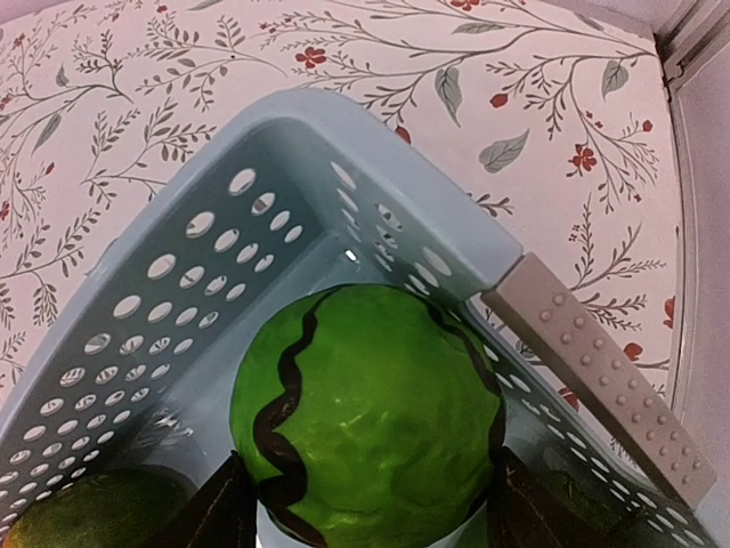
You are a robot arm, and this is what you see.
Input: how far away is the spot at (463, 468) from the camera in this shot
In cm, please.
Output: 7.8 centimeters
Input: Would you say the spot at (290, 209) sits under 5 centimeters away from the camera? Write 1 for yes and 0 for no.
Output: 0
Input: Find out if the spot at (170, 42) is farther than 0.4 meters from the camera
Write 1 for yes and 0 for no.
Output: 0
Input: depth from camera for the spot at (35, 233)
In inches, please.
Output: 6.7 inches
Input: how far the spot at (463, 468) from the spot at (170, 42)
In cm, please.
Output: 25.0 centimeters
